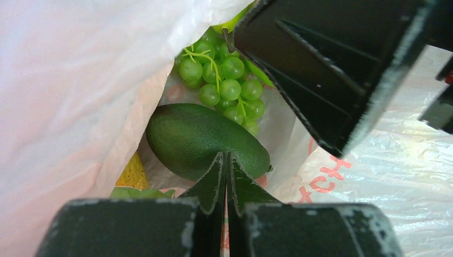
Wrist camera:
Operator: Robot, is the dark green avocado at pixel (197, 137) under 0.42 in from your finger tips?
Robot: No
